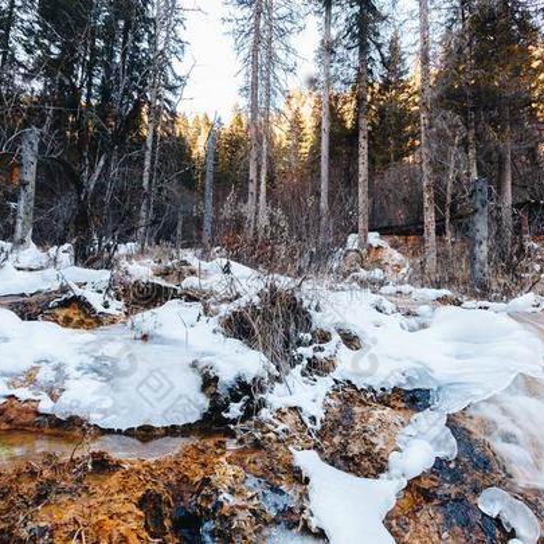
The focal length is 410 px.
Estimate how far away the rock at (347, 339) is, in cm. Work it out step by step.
Endpoints: (338, 329), (359, 349)
Physical span ≈ 22.4 cm
Span in pixels = √((359 - 338)² + (349 - 329)²) = 29 px
Depth = focal length · physical span / span in pixels = 410 · 22.4 / 29 = 316.7 cm
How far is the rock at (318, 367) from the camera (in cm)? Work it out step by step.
Endpoints: (304, 365), (336, 367)
Physical span ≈ 21.1 cm
Span in pixels = √((336 - 304)² + (367 - 365)²) = 32 px
Depth = focal length · physical span / span in pixels = 410 · 21.1 / 32 = 270.3 cm
